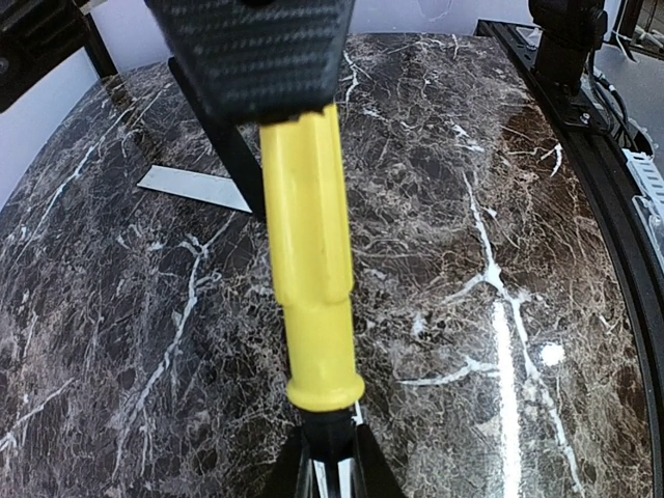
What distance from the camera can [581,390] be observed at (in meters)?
0.176

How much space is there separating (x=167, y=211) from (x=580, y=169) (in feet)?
1.288

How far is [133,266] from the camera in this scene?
27.2cm

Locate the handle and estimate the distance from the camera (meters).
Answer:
(308, 249), 0.072 meters

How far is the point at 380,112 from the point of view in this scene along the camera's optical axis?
34.5cm

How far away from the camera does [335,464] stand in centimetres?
7.9

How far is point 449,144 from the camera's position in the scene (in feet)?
1.011

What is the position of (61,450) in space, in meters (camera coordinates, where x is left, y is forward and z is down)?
(0.196, 0.186, 0.150)

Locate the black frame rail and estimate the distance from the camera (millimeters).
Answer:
[623,208], 246 millimeters

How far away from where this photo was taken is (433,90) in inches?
14.22

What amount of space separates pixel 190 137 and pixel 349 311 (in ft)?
1.151

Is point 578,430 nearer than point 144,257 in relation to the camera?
Yes

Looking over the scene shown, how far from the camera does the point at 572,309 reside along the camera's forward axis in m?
0.207

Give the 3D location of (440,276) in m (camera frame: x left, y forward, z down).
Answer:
(-0.080, 0.236, 0.018)

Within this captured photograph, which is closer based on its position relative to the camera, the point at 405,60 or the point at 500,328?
the point at 500,328

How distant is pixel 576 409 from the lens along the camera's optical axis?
0.170 metres

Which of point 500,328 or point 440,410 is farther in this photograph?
point 500,328

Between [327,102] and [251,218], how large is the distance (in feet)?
0.821

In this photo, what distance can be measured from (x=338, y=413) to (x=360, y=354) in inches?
5.48
